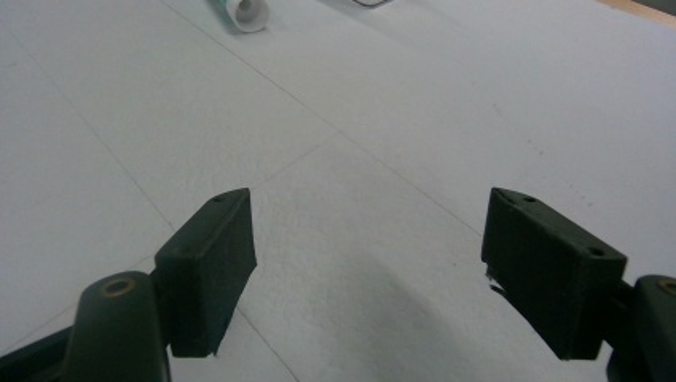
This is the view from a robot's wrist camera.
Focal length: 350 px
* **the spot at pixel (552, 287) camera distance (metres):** 0.07
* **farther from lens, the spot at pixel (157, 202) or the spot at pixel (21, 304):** spot at pixel (157, 202)
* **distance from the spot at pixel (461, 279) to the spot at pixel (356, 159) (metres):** 0.07
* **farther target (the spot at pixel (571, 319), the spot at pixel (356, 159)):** spot at pixel (356, 159)
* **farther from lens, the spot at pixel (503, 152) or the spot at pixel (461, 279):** spot at pixel (503, 152)
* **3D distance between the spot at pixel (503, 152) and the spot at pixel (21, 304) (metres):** 0.22
